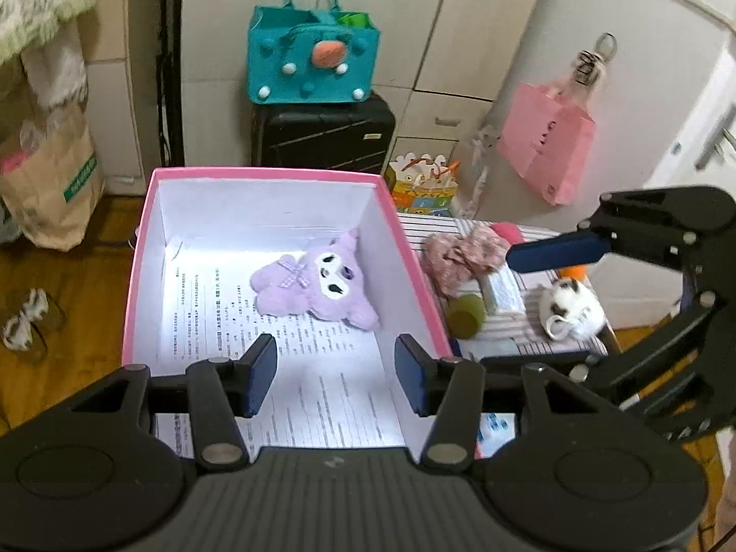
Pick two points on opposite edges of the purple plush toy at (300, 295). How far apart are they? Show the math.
Physical size ≈ 10.1 cm
Edge pixels: (256, 307), (362, 280)
Size in pixels = √((362 - 256)² + (307 - 280)²) = 109 px
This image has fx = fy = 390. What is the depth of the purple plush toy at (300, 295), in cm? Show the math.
Depth = focal length · physical size / size in pixels = 390 · 10.1 / 109 = 36.1 cm
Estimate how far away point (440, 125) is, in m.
1.26
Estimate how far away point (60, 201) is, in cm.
81.9
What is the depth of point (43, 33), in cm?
56.6
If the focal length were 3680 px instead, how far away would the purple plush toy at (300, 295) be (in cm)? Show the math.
Depth = focal length · physical size / size in pixels = 3680 · 10.1 / 109 = 341.0 cm
